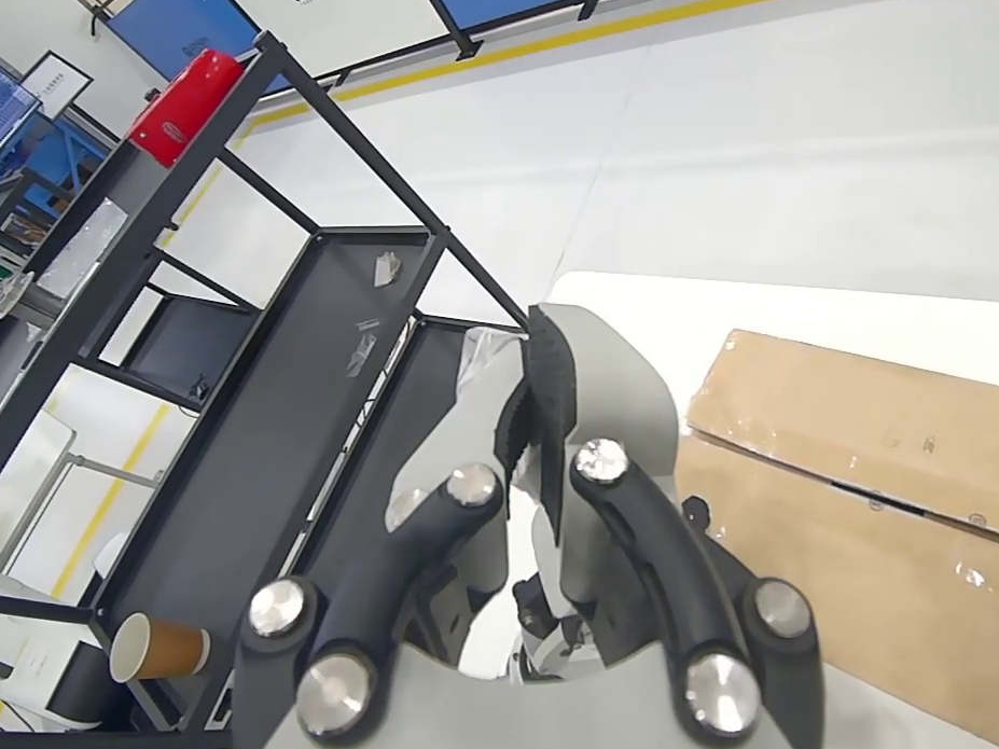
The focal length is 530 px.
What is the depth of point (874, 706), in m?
0.448
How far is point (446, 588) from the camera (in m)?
0.077
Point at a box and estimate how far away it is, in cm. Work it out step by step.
Location: (911, 496)
Edge pixels: (869, 682), (945, 376)
Span in the image = sqrt((945 - 869)^2 + (682 - 376)^2) = 315 px
Physical span: about 23.1 cm
Distance from the camera = focal length * physical span / span in the image = 530 * 23.1 / 315 = 38.9 cm
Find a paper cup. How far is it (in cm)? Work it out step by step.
Location: (150, 647)
Edge pixels: (110, 650), (209, 639)
Span in the image = sqrt((209 - 110)^2 + (650 - 639)^2) = 100 px
Physical span: about 11.9 cm
Distance from the camera = focal length * physical span / span in the image = 530 * 11.9 / 100 = 63.1 cm
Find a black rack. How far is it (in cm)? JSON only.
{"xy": [332, 386], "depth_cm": 79.7}
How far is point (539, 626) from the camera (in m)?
0.287
